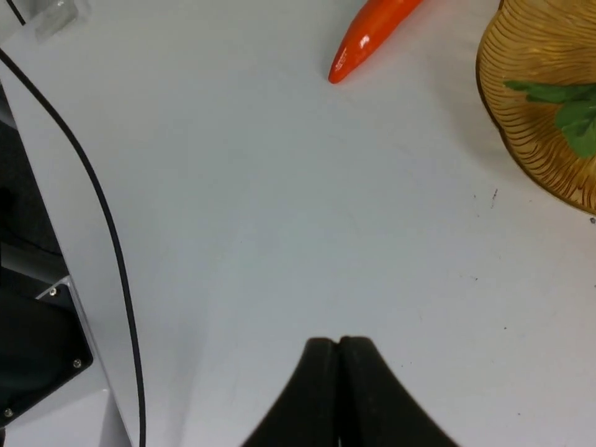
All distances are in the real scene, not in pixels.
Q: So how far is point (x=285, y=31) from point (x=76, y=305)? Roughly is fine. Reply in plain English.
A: The direct distance between point (x=285, y=31) and point (x=76, y=305) works out to 29 cm.
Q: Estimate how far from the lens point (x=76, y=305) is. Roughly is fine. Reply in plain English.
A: Relative to the camera, point (x=76, y=305) sits at a depth of 47 cm.
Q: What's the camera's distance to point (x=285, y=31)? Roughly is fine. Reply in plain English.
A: The estimated depth of point (x=285, y=31) from the camera is 50 cm.
